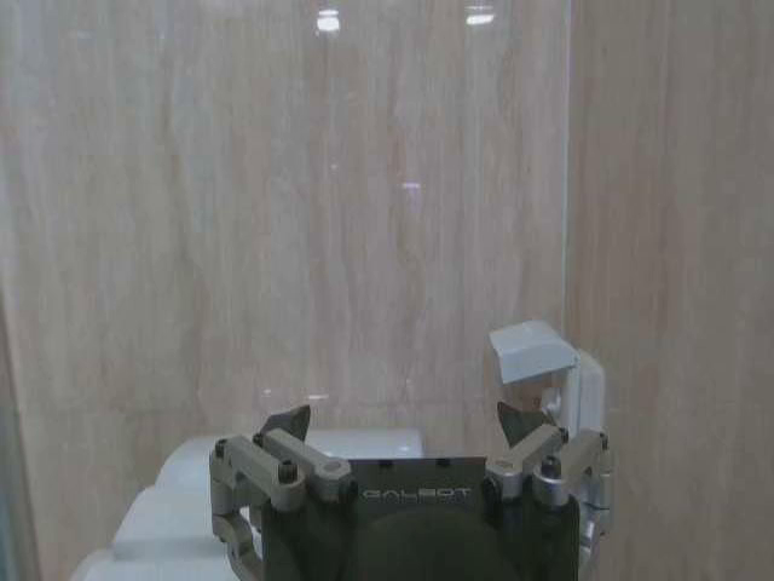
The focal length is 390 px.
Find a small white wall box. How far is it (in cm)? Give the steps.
Location: (531, 351)
Edges: (497, 358), (563, 340)
Apparent span = sqrt((563 - 497)^2 + (358 - 340)^2) = 68 px
Actual span: about 10.0 cm
Distance from the camera = focal length * actual span / apparent span = 390 * 10.0 / 68 = 57.4 cm
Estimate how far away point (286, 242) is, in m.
0.710
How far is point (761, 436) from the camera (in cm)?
32.5
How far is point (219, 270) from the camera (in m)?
0.719
